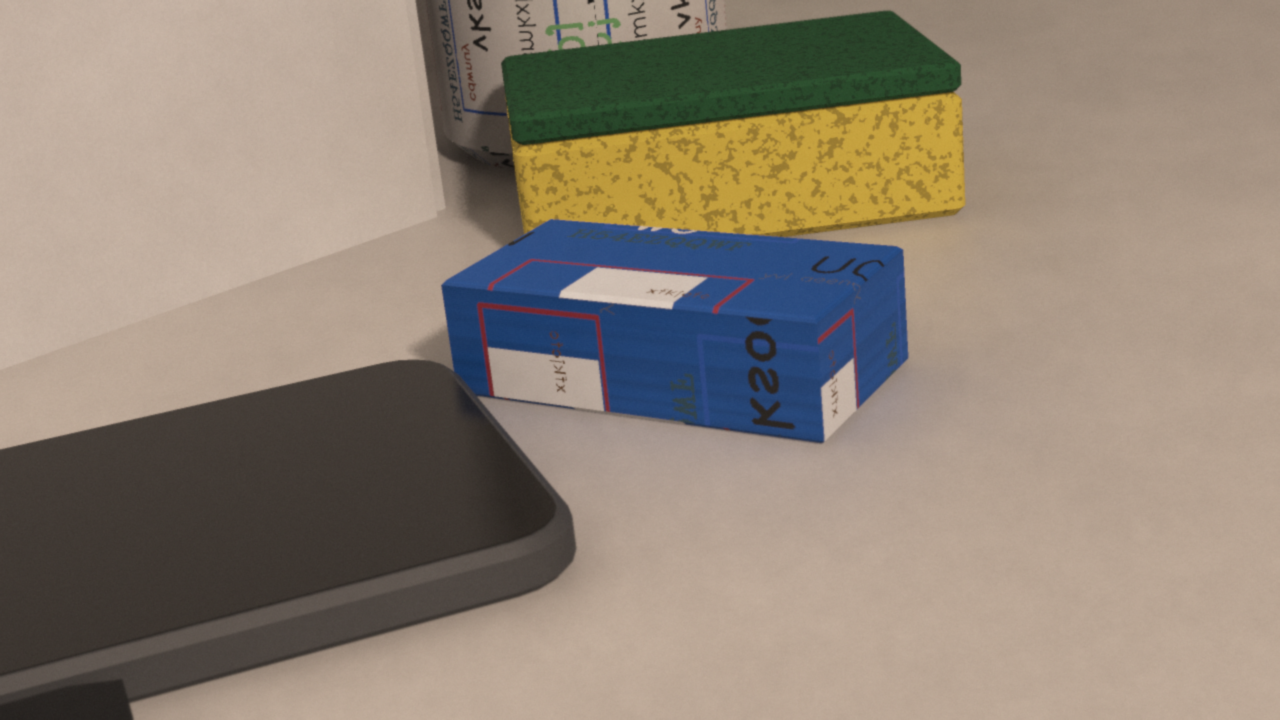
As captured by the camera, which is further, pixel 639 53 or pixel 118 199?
pixel 639 53

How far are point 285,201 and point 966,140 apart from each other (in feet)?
0.515

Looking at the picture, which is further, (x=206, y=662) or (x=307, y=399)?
(x=307, y=399)

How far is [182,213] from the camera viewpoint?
359 millimetres

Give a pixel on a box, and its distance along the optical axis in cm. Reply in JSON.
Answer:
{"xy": [682, 325], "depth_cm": 27.6}

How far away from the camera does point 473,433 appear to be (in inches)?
10.58

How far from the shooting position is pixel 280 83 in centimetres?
36.8

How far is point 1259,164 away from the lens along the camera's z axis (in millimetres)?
380

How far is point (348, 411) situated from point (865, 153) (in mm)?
129

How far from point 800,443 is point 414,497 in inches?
2.39

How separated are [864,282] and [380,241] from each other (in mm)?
145

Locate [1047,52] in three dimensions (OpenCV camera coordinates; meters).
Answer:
(0.111, -0.084, 0.491)

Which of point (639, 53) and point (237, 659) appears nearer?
point (237, 659)

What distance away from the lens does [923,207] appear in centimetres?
36.5

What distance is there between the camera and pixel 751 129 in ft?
1.165

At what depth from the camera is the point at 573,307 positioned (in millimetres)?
286

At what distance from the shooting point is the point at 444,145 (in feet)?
1.516

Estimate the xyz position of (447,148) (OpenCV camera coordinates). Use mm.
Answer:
(-49, -54, 459)
